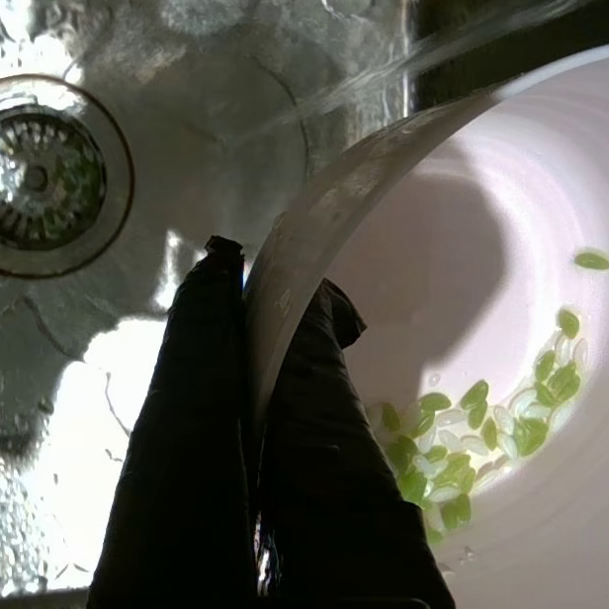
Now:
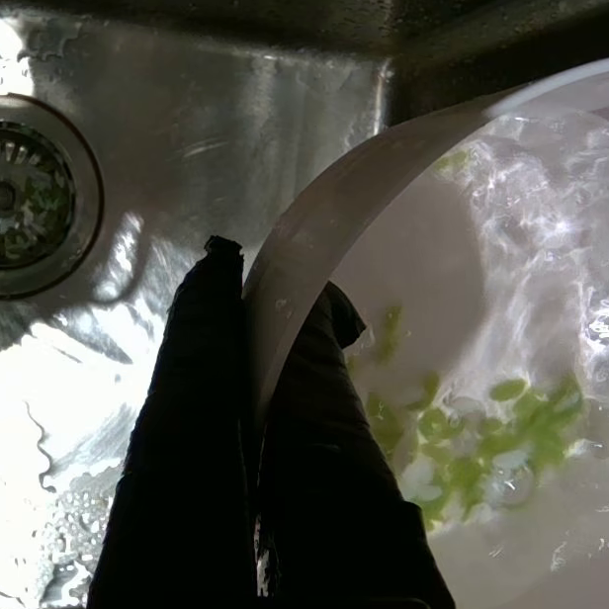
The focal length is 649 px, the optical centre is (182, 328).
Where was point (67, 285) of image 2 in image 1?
[108, 256]
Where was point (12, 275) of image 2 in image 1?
[53, 254]
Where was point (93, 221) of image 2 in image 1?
[126, 191]
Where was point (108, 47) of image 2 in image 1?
[117, 14]
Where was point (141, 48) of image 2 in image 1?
[151, 10]
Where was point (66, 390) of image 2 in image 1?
[119, 361]
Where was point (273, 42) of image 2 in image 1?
out of view
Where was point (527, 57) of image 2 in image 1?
out of view
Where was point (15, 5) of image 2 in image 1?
out of view
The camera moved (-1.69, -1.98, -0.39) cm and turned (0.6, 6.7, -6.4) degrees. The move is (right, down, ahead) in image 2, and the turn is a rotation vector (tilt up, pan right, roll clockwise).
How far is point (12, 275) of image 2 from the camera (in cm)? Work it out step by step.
Same point in image 1: (53, 254)
Lens distortion: small
With the camera's turn undone = (53, 254) rotated by (-0.6, -6.7, 6.4) degrees = (-19, 240)
Shift in y = 240 - 275 = -35 px
Pixels from centre = 240 - 328 = -88 px
Depth = (focal length · move down - pixels from centre · move ahead) / shift = (649 · (-1.98) - (-88) · (-0.39)) / (-35) = (-1285.02 - 34.32) / (-35) = -1319.34 / (-35) = 37.7 cm
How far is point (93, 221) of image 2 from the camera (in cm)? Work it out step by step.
Same point in image 1: (126, 191)
Lens distortion: small
With the camera's turn undone = (126, 191) rotated by (-0.6, -6.7, 6.4) degrees = (64, 186)
Shift in y = 186 - 221 = -35 px
Pixels from centre = 186 - 328 = -142 px
Depth = (focal length · move down - pixels from centre · move ahead) / shift = (649 · (-1.98) - (-142) · (-0.39)) / (-35) = (-1285.02 - 55.38) / (-35) = -1340.4 / (-35) = 38.3 cm
